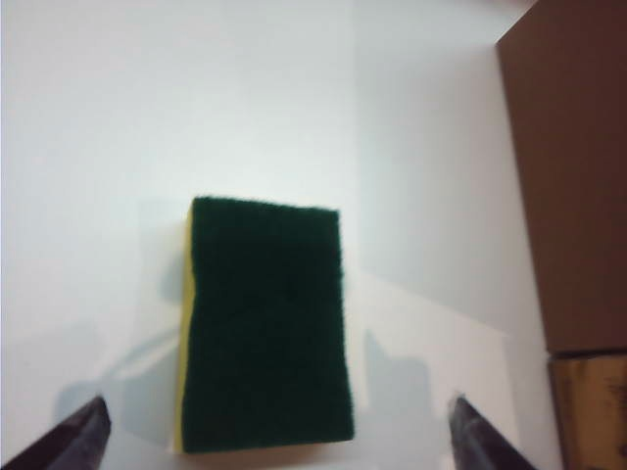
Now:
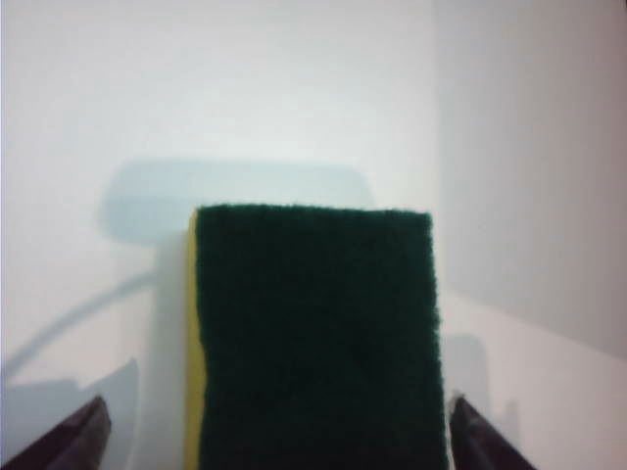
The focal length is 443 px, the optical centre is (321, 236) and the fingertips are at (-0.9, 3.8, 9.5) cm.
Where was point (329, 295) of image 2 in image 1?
[271, 253]
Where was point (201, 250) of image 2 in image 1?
[195, 220]
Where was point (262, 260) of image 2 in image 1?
[229, 229]
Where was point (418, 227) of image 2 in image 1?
[331, 218]
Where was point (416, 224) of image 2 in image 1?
[330, 216]
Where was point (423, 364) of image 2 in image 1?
[331, 301]
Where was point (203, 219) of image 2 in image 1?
[197, 203]
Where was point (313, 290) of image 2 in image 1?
[260, 249]
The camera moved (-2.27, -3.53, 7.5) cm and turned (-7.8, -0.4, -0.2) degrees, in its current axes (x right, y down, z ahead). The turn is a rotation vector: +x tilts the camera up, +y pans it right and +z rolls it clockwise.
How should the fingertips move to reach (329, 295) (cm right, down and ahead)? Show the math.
In image 1: (271, 253)
Lens distortion: small
With the camera's turn undone = (271, 253) rotated by (7.8, 0.4, 0.2) degrees = (274, 192)
Disparity in y = 192 - 295 = -103 px
Pixels from centre = 192 - 236 = -44 px
Depth = (focal length × move down - pixels from centre × move ahead) / disparity = (443 × (-3.53) - (-44) × 7.5) / (-103) = (-1563.79 - (-330)) / (-103) = -1233.79 / (-103) = 12.0 cm
Right of the camera = (x - centre x) × depth / focal length = (329 - 321) × 12.0 / 443 = 0.2 cm
Down from the camera = (y - centre y) × depth / focal length = (295 - 236) × 12.0 / 443 = 1.6 cm
From the fingertips = (right, down, depth) - fingertips = (0.2, 1.6, 12.0) - (-0.9, 3.8, 9.5) = (1.1, -2.2, 2.5) cm
Is that point where the fingertips would close? no
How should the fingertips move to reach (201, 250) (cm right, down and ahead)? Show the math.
In image 1: (195, 220)
Lens distortion: small
With the camera's turn undone = (195, 220) rotated by (7.8, 0.4, 0.2) degrees = (197, 159)
Disparity in y = 159 - 250 = -91 px
Pixels from centre = 159 - 236 = -77 px
Depth = (focal length × move down - pixels from centre × move ahead) / disparity = (443 × (-3.53) - (-77) × 7.5) / (-91) = (-1563.79 - (-577.5)) / (-91) = -986.29 / (-91) = 10.8 cm
Right of the camera = (x - centre x) × depth / focal length = (201 - 321) × 10.8 / 443 = -2.9 cm
Down from the camera = (y - centre y) × depth / focal length = (250 - 236) × 10.8 / 443 = 0.3 cm
From the fingertips = (right, down, depth) - fingertips = (-2.9, 0.3, 10.8) - (-0.9, 3.8, 9.5) = (-2.0, -3.5, 1.3) cm
Is that point where the fingertips would close? no
